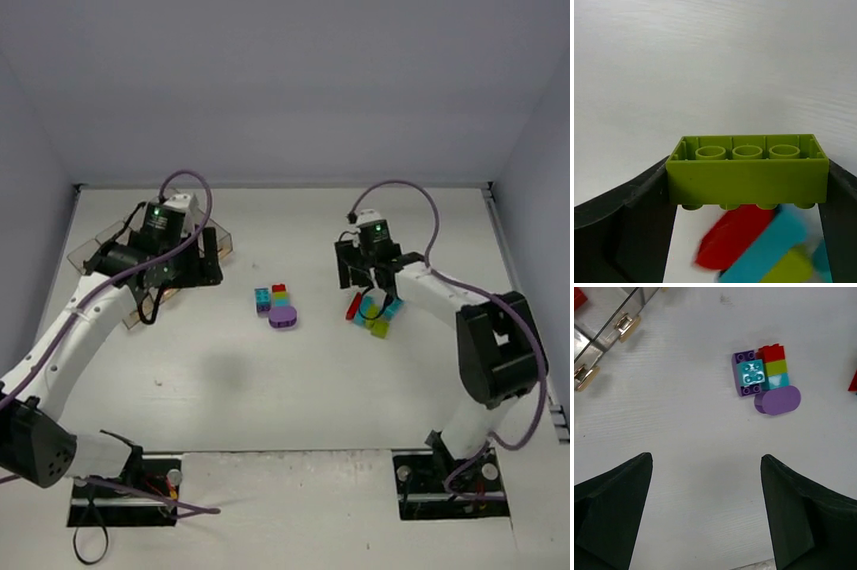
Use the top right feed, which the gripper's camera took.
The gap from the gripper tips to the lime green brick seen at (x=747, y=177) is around 2.7 centimetres.
